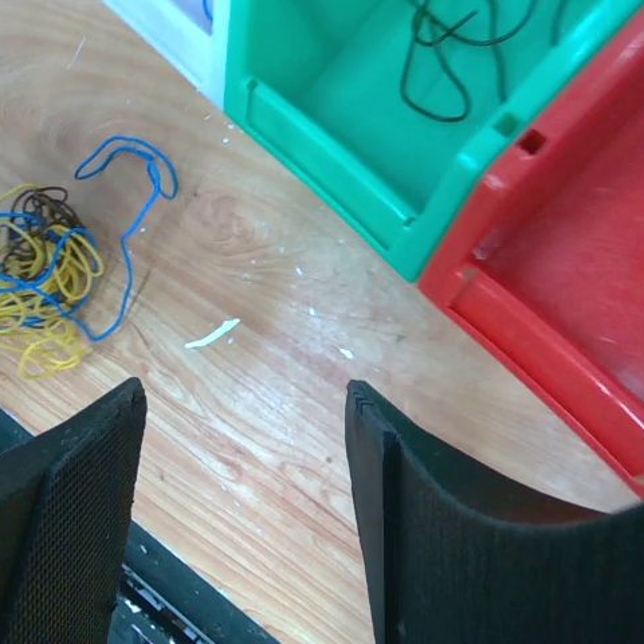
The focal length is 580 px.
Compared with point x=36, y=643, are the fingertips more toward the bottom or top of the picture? top
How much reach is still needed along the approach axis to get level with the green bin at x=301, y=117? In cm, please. approx. 13.7 centimetres
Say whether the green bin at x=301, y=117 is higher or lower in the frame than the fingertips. higher
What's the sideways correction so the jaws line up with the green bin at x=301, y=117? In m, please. right by 0.018 metres
